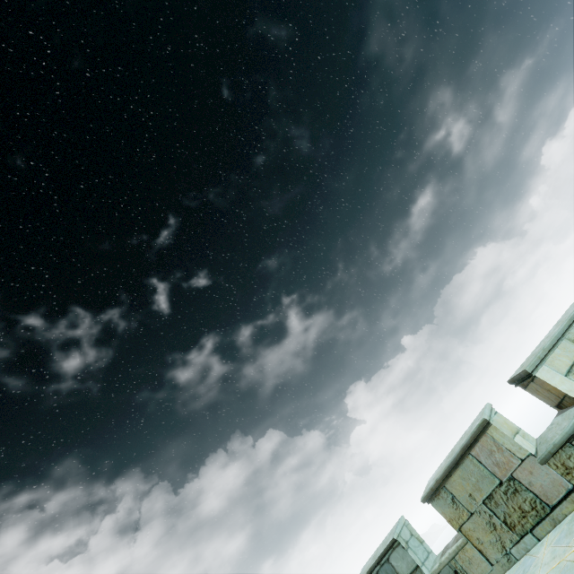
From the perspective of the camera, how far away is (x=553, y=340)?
17.2ft

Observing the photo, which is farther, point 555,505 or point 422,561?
point 422,561

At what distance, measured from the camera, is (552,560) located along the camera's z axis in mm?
3738

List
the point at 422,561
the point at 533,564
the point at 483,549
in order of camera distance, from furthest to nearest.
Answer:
the point at 422,561
the point at 483,549
the point at 533,564

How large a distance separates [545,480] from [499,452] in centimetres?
62

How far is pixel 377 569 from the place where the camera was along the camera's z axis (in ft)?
21.8

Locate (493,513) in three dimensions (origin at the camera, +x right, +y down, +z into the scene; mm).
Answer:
(3573, 3914, 4961)

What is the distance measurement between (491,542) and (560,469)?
189 centimetres

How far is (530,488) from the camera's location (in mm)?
4590

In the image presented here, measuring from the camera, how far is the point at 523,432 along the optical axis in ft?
16.5

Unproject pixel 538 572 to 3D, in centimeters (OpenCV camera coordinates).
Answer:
(336, 382, 384)

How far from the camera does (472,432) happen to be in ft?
16.9

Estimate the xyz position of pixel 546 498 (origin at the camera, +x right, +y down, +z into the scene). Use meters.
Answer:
(4.02, 3.27, 4.45)

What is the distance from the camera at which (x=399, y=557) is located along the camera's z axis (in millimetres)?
6219

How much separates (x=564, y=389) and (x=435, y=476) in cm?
289

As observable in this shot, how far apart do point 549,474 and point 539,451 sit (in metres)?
0.31

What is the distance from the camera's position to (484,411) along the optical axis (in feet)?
17.1

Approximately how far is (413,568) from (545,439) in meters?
3.99

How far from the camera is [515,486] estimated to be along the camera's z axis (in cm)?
474

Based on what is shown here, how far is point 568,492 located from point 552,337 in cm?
247

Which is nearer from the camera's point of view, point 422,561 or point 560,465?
point 560,465

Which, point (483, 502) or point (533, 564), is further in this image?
point (483, 502)

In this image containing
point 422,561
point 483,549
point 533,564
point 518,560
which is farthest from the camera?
point 422,561
